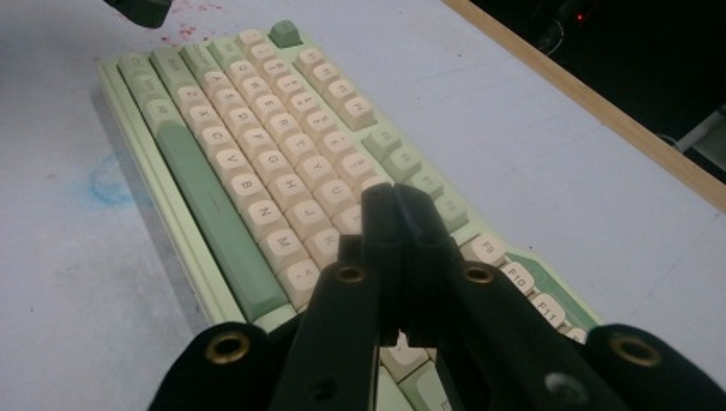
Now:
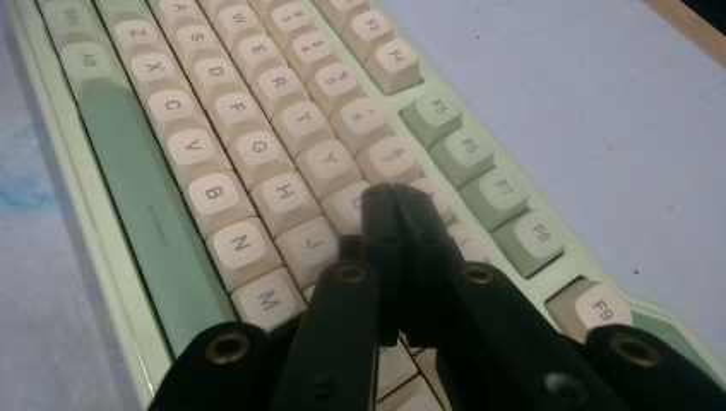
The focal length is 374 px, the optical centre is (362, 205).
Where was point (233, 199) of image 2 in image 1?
[258, 188]
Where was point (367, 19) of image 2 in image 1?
[338, 85]
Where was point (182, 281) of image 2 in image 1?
[230, 232]
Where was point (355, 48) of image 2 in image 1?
[331, 102]
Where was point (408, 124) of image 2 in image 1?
[367, 147]
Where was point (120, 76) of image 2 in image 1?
[180, 119]
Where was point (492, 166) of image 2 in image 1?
[419, 169]
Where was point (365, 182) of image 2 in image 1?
[340, 179]
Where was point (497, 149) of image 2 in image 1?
[423, 160]
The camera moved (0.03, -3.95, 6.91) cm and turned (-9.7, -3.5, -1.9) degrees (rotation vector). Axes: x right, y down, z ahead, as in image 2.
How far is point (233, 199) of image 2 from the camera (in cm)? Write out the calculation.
Match in image 1: (258, 188)
Lens distortion: small
Without the rotation = (258, 188) rotated by (9.7, 3.5, 1.9) degrees = (282, 121)
Shift in y = 121 - 199 = -78 px
Pixels from centre = 121 - 205 = -84 px
Depth = (focal length × move down - pixels from centre × move ahead) / shift = (374 × (-3.95) - (-84) × 6.91) / (-78) = (-1477.3 - (-580.44)) / (-78) = -896.86 / (-78) = 11.5 cm
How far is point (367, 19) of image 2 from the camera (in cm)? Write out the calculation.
Match in image 1: (338, 85)
Lens distortion: small
Without the rotation = (338, 85) rotated by (9.7, 3.5, 1.9) degrees = (365, 10)
Shift in y = 10 - 19 = -9 px, too small to triangulate
Depth by eye ≈ 15.4 cm
